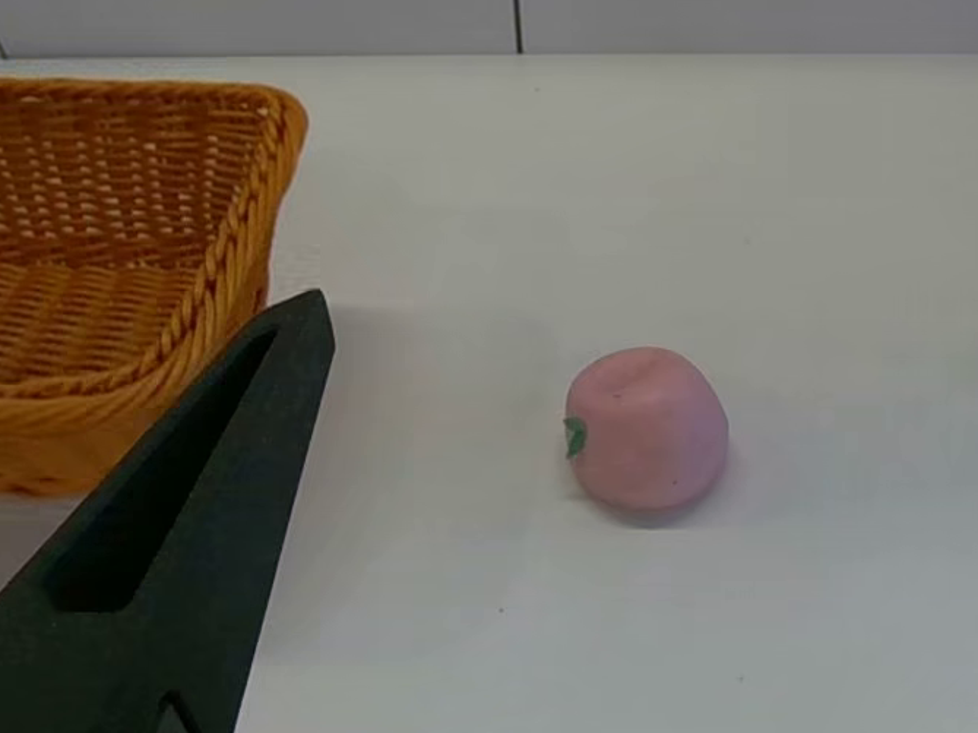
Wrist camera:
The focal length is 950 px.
Question: How far back from the lens is the peach at (x=649, y=432)?
Answer: Approximately 0.327 metres.

Question: Determine the physical width of the peach at (x=649, y=432).
Answer: Approximately 0.058 metres.

